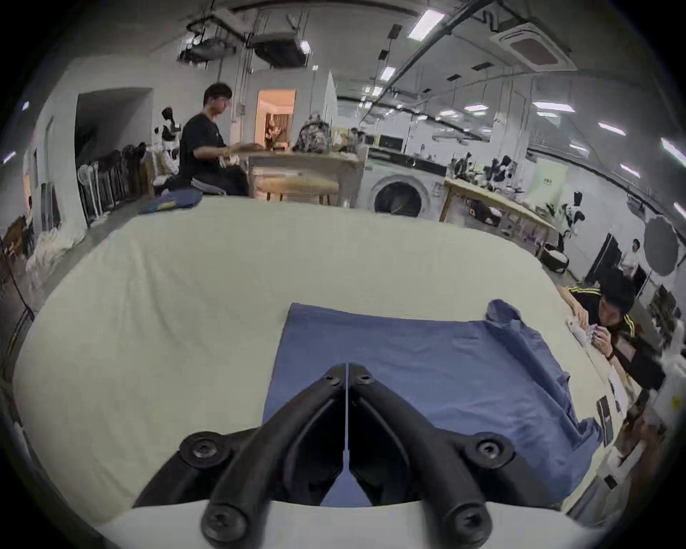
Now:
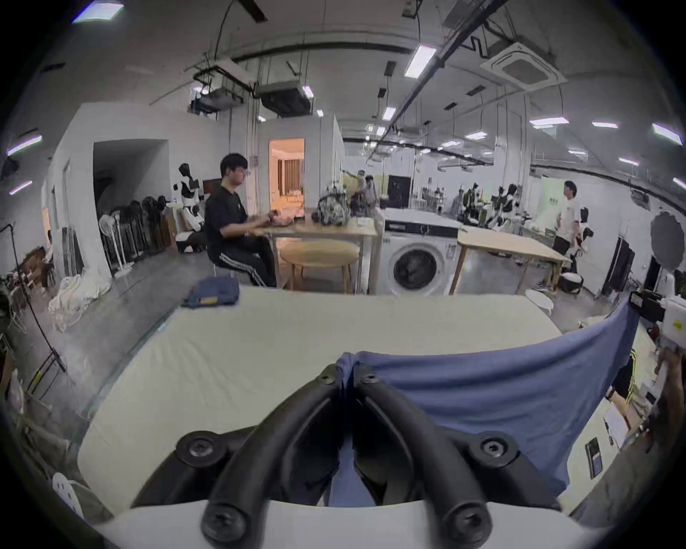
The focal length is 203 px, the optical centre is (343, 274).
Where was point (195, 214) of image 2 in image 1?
[174, 158]
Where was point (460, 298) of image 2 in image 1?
[445, 226]
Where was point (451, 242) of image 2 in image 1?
[438, 180]
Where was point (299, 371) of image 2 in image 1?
[243, 258]
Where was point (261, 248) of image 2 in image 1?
[236, 176]
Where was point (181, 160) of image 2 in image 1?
[165, 105]
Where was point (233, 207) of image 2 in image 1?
[210, 135]
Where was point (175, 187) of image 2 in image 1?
[156, 130]
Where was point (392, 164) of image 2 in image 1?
[385, 127]
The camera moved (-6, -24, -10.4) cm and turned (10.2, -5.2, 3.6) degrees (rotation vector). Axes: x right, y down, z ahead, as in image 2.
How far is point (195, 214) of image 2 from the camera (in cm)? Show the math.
Match in image 1: (174, 158)
Lens distortion: too large to triangulate
Estimated depth ≈ 287.3 cm
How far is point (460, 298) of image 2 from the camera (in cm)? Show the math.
Match in image 1: (445, 226)
Lens distortion: too large to triangulate
Estimated depth ≈ 97.8 cm
